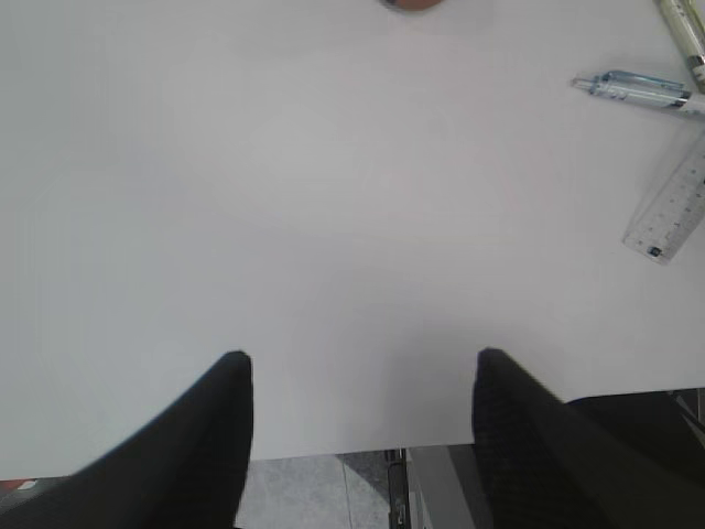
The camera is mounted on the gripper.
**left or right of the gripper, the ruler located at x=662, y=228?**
right

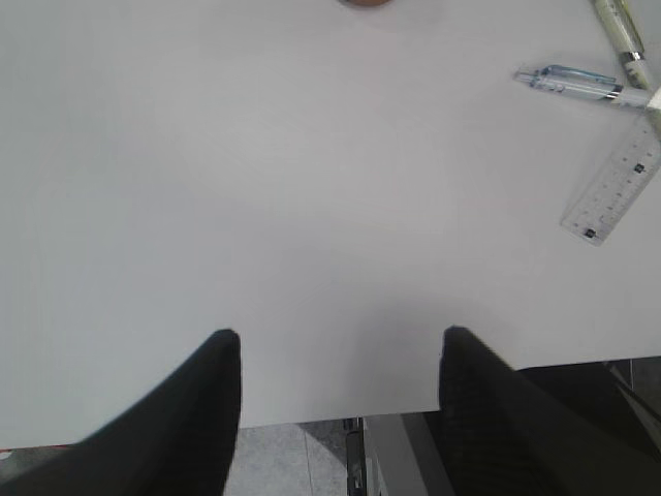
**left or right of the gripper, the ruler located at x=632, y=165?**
right

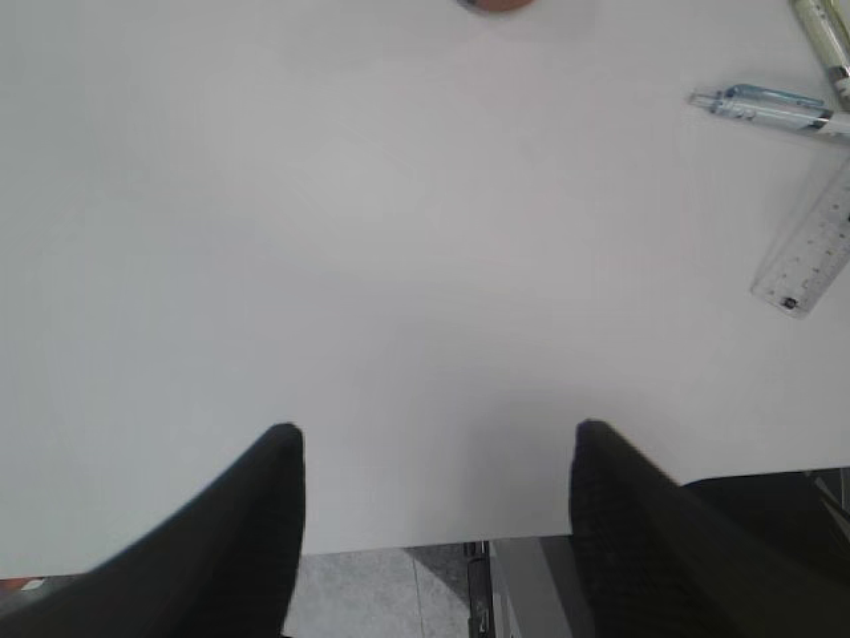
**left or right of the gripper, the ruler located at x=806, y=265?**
right

